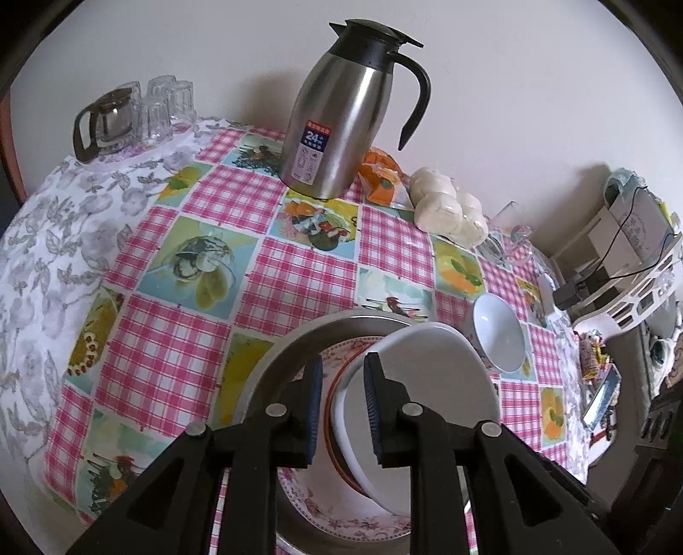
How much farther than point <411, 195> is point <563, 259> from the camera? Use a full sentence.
Depth-wise, point <563, 259> exceeds point <411, 195> by 20.6 cm.
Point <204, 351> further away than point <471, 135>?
no
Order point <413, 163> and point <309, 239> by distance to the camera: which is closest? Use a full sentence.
Point <413, 163> and point <309, 239> differ in depth, and the closer of them is point <309, 239>.
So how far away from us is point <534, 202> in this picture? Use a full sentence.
Along the camera's viewing axis, point <534, 202> is 52.8 cm out.
